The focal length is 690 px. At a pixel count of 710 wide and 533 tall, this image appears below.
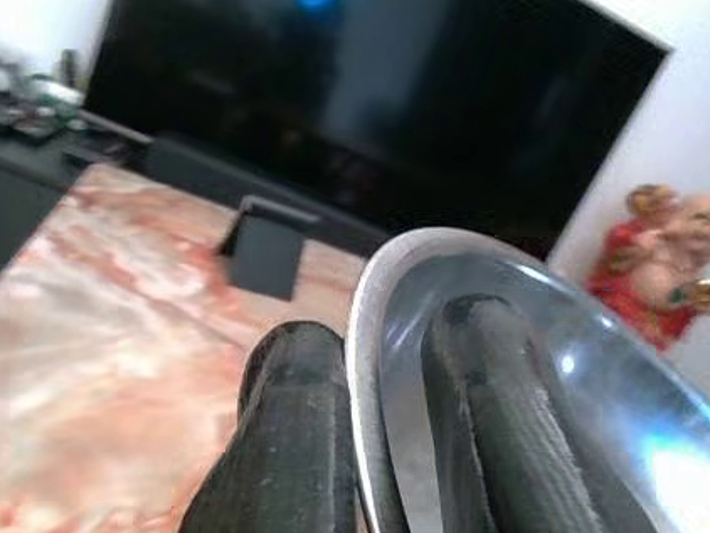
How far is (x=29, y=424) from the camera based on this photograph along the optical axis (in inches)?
13.29

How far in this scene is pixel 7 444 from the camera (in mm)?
318

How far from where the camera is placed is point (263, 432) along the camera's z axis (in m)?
0.068

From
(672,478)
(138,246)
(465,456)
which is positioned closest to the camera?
(465,456)

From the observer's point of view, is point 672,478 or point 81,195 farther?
point 81,195

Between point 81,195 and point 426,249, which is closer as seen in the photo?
point 426,249

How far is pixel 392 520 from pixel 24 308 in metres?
0.424

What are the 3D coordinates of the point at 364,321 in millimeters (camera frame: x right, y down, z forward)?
(1, 9, 105)

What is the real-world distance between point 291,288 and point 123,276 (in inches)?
6.37

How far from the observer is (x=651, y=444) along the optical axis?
0.688 feet

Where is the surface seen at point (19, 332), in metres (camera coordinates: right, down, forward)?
(-0.205, 0.040, 0.410)

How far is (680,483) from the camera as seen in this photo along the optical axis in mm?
205

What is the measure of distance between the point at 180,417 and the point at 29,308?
0.434 feet

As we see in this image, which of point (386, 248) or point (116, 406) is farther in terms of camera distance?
point (116, 406)

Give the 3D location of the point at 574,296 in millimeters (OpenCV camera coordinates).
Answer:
(66, 9, 205)

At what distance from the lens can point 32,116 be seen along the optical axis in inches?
52.82

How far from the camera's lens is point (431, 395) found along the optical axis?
94mm

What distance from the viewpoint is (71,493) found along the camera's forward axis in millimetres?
307

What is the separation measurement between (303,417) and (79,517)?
273 millimetres

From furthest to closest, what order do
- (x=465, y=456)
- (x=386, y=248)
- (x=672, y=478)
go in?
(x=672, y=478) → (x=386, y=248) → (x=465, y=456)

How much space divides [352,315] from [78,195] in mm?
633

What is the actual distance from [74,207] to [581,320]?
547 mm

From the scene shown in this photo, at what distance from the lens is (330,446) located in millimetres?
67
